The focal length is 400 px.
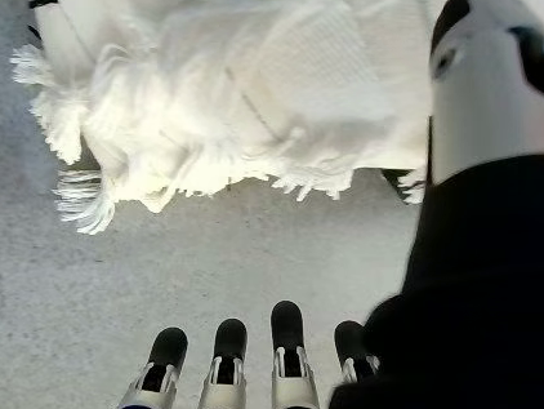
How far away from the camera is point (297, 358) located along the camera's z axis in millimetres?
121

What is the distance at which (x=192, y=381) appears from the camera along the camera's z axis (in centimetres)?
31.1

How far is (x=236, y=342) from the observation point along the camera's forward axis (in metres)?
0.14

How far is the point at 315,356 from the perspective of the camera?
37.2 cm

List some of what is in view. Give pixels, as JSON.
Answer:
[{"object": "cushion", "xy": [235, 72]}]

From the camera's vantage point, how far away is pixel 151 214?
0.927 feet

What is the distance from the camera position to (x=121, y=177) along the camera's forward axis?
251 millimetres
